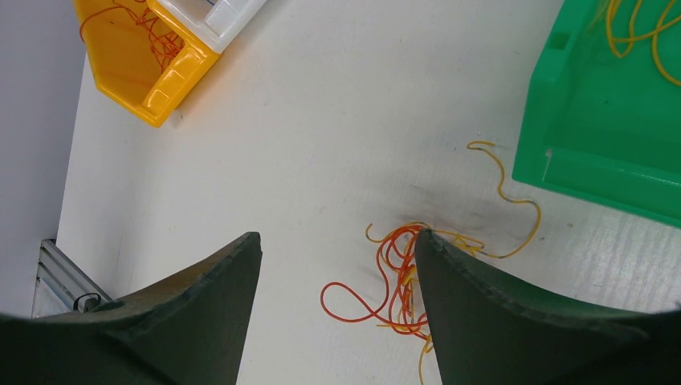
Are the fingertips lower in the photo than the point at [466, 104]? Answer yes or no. Yes.
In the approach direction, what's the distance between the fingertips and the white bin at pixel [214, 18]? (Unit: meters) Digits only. 0.243
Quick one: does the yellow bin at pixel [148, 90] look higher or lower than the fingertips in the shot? Higher.
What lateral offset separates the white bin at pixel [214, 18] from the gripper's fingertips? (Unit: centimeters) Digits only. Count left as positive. +11.5
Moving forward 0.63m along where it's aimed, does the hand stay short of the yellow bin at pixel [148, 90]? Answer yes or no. No.
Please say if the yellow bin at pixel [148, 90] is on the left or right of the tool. left
